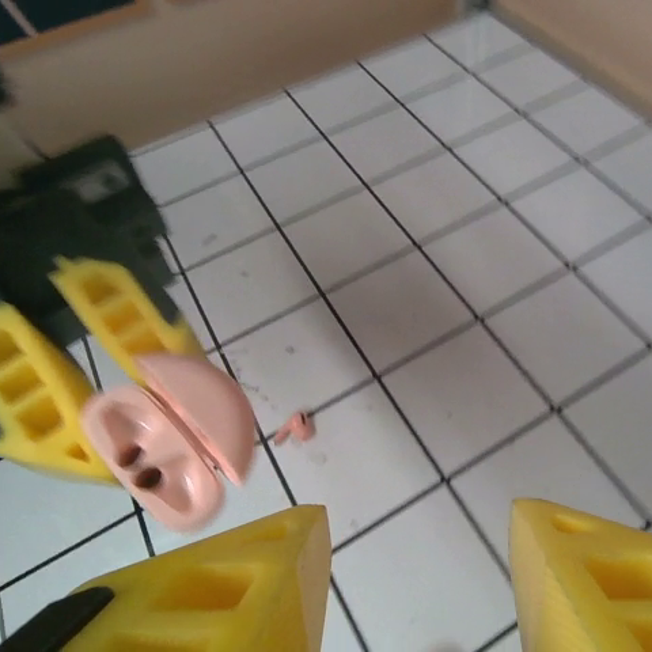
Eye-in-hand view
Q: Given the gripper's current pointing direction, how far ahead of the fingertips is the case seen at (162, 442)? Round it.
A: approximately 6 cm
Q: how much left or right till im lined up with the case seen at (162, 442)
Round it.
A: 7 cm left
